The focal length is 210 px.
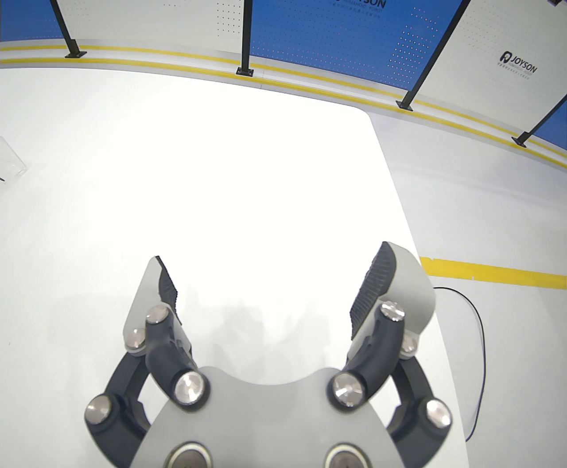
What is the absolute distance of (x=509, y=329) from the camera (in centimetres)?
96.0

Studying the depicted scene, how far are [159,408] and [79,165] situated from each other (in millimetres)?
273

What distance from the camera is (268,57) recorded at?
5.338 feet

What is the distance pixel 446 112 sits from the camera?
6.619 feet

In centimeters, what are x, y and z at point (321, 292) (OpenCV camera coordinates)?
(4.0, 5.6, 19.8)

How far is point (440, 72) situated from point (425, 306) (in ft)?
8.443

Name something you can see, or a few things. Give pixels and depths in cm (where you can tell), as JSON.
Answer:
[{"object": "blue panel", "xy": [309, 31], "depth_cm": 149.0}, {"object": "white perforated panel", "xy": [486, 39], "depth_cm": 149.7}, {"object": "dark logo", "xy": [519, 64]}]

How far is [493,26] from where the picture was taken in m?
1.418

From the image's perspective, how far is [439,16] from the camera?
4.641 ft

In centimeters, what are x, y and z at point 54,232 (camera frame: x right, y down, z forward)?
(-21.1, 0.1, 19.8)

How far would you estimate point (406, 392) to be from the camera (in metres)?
0.073

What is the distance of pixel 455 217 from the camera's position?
1.301 m

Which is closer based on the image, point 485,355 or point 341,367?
point 341,367

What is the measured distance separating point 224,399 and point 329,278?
0.164 meters

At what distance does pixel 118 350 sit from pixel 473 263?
5.119 ft

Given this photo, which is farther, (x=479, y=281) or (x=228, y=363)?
(x=479, y=281)

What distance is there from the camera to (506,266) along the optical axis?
3.807 feet

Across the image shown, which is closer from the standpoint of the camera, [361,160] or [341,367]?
[341,367]
